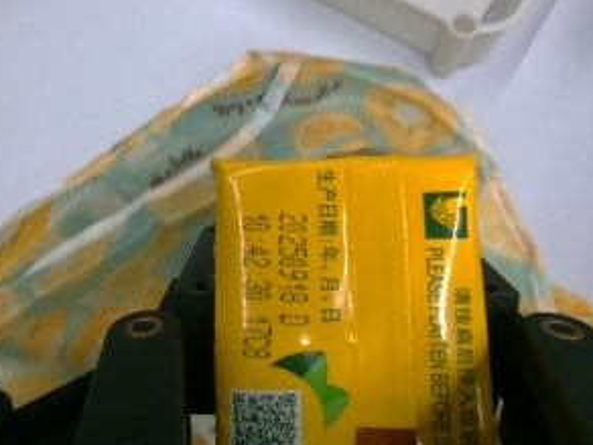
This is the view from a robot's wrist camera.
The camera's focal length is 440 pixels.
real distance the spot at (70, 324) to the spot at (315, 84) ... 6.2 inches
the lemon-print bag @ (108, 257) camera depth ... 6.6 inches
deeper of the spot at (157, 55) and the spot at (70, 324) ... the spot at (157, 55)
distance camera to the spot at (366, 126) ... 7.6 inches
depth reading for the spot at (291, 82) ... 7.4 inches
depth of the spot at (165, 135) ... 7.2 inches
